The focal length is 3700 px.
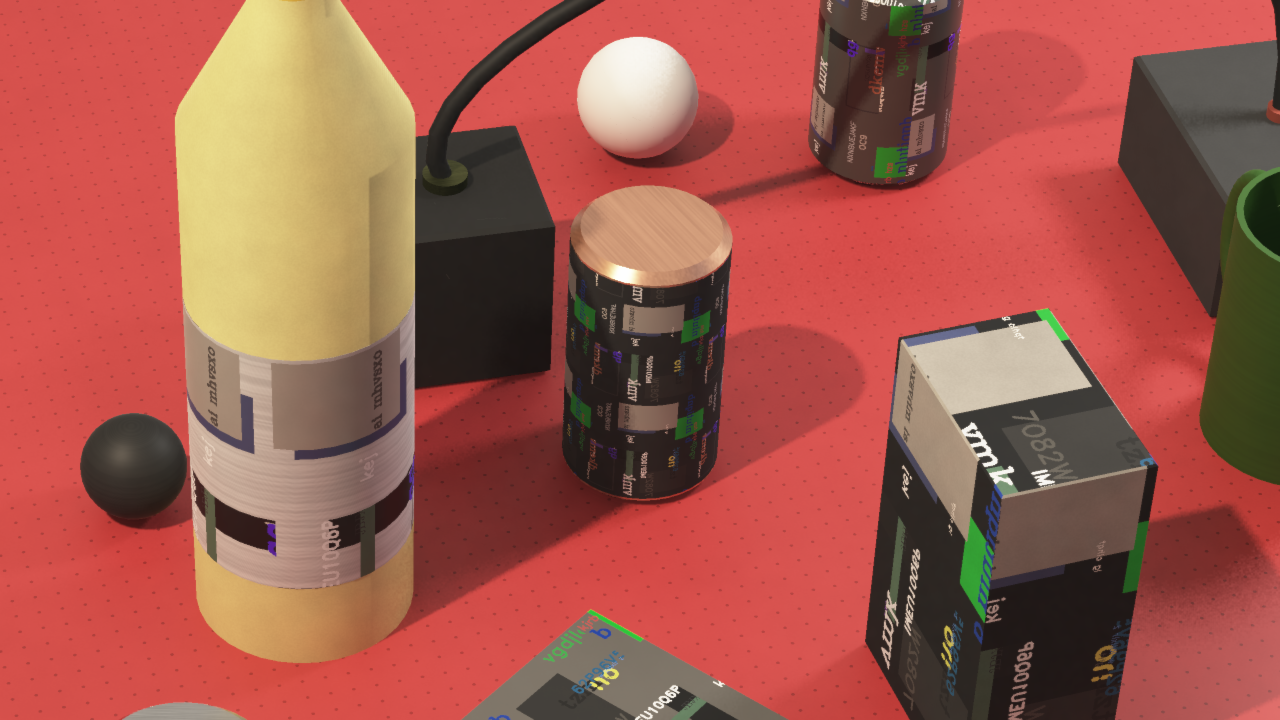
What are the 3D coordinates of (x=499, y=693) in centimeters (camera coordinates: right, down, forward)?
(-5.5, 12.9, 143.6)

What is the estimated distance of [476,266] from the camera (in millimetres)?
1569

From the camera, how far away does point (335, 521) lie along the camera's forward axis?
1426 mm

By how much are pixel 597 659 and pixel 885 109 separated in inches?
14.25

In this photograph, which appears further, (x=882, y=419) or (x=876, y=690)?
(x=882, y=419)

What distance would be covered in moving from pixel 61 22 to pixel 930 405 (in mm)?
614

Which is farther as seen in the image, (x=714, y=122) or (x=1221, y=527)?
(x=714, y=122)

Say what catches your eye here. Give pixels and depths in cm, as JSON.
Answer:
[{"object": "can", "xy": [645, 342], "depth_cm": 149.4}]

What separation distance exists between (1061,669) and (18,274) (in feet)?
1.747

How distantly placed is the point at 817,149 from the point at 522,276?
0.215 metres

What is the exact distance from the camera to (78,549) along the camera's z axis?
1516 millimetres

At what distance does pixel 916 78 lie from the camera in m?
1.690

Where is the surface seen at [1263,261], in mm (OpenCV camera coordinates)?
(256, -40, 1521)

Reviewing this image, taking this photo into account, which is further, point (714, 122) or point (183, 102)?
point (714, 122)

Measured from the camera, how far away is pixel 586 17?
6.015ft

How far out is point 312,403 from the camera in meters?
1.386

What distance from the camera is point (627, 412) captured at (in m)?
1.519

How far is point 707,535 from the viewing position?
1.539m
